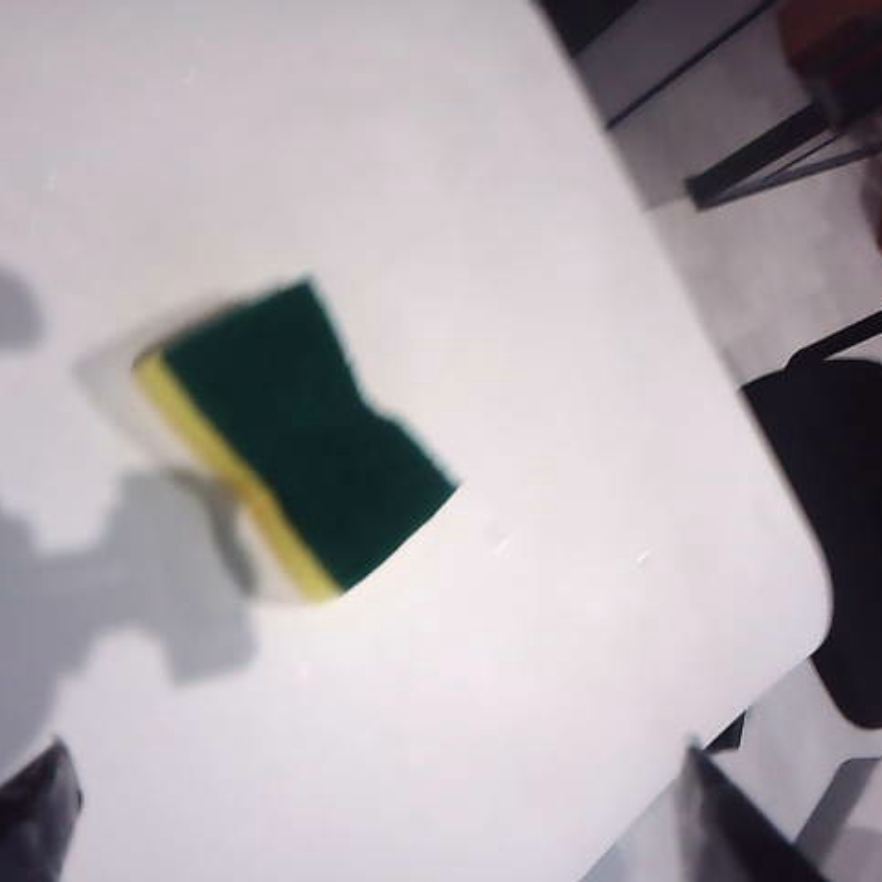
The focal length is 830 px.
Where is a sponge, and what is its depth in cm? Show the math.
Pixel: (302, 443)
Endpoints: (212, 317), (386, 558)
Size in the image = sqrt((386 - 212)^2 + (558 - 317)^2) = 297 px
True size: about 10.3 cm
Distance from the camera = focal length * true size / size in the image = 830 * 10.3 / 297 = 28.8 cm
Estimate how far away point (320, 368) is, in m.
0.310
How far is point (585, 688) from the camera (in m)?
0.376
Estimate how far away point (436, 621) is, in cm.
33.8
